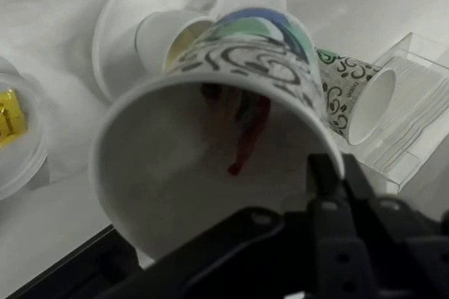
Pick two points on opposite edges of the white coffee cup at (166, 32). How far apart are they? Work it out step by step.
Actual size ≈ 5.0 cm
Edges: (140, 59), (189, 10)
Size in pixels = √((189 - 140)² + (59 - 10)²) = 69 px
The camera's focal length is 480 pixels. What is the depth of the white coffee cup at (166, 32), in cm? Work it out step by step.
Depth = focal length · actual size / size in pixels = 480 · 5.0 / 69 = 34.8 cm
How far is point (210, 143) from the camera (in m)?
0.218
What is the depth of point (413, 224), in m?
0.119
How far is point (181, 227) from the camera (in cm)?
19.2
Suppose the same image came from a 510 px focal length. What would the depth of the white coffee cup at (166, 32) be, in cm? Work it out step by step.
Depth = focal length · actual size / size in pixels = 510 · 5.0 / 69 = 37.0 cm
